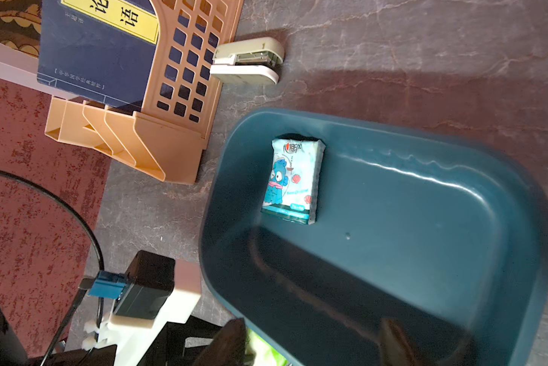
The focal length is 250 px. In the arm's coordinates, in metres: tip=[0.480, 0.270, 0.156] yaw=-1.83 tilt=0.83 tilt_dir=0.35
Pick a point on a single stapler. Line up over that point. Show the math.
Single stapler: pixel (250, 59)
Going straight down, the gripper lands at: (396, 285)
Offset right in the image: about -0.152 m
Offset up in the image: about 0.232 m
Image right, in the arm's axes = (cos(yaw), sin(yaw)) = (cos(-1.83), sin(-1.83)) = (-0.256, -0.967)
Image up, in the arm's axes = (-sin(yaw), cos(yaw)) = (0.967, -0.256)
Move = offset right * image right + offset up * image up = -0.152 * (-0.256, -0.967) + 0.232 * (0.967, -0.256) = (0.263, 0.088) m
Target = tip + move = (0.480, 0.270) + (0.263, 0.088) = (0.743, 0.358) m
Length of the move = sqrt(0.263^2 + 0.088^2) = 0.277 m
Already lined up (within 0.02 m)? 0.277 >= 0.02, so no
